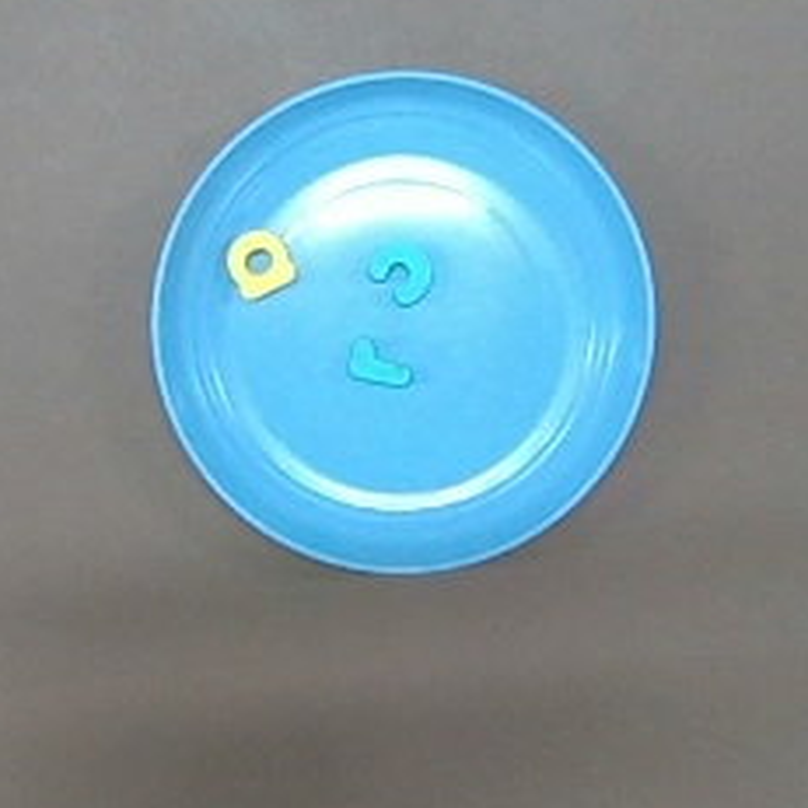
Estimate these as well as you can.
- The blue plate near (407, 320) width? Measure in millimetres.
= 195
